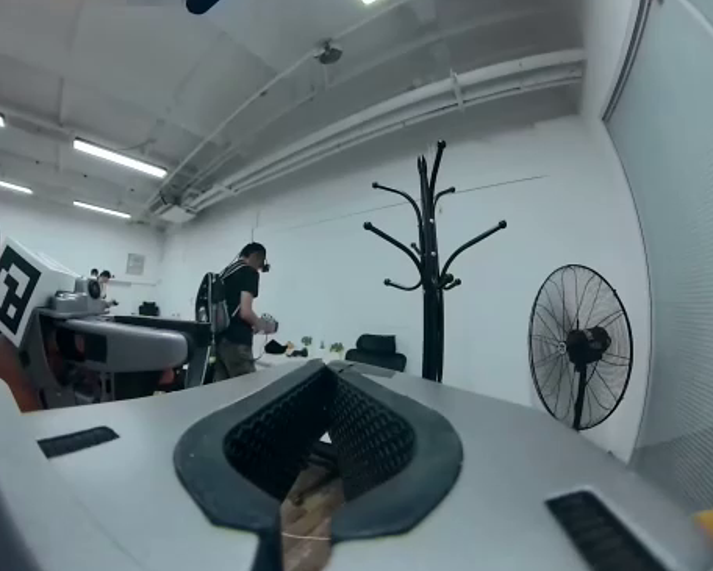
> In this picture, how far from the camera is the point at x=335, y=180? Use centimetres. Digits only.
239.2
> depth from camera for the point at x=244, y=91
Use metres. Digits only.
1.991
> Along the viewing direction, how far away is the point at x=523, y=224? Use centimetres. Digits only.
154.5
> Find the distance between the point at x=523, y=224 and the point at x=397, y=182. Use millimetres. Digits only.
1117
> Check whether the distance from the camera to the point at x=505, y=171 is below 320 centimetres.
yes
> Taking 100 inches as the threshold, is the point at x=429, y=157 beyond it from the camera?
no
